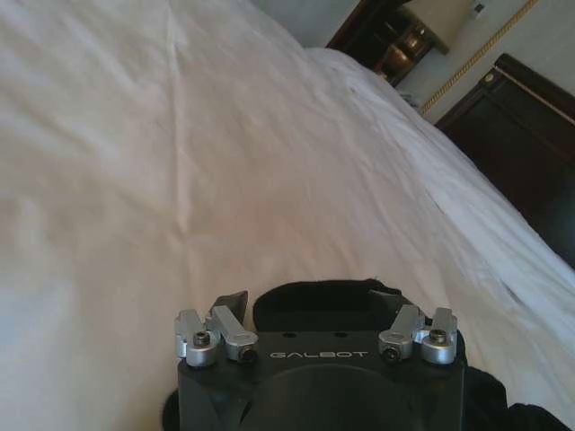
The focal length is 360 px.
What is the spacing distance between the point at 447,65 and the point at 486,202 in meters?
1.78

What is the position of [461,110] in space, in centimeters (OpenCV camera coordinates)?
(102.1, -65.2, 208.7)

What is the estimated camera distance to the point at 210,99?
16.67 inches

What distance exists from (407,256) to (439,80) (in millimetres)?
2184

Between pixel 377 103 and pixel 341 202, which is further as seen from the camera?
pixel 377 103

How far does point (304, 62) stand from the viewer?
1030mm

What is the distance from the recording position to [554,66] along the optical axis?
181.4 centimetres

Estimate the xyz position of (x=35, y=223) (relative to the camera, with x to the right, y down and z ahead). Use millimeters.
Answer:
(-135, 1, 187)

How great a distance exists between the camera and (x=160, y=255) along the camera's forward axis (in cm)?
22.4

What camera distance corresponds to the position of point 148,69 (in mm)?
374

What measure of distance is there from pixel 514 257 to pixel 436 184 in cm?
27.8

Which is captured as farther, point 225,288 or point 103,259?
point 225,288

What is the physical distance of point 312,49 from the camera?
161.6cm

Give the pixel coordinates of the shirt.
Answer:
[323,306]

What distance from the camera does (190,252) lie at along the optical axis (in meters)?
0.24

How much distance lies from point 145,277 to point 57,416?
81 millimetres

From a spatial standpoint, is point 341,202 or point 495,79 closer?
point 341,202

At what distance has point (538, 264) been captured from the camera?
0.83 meters
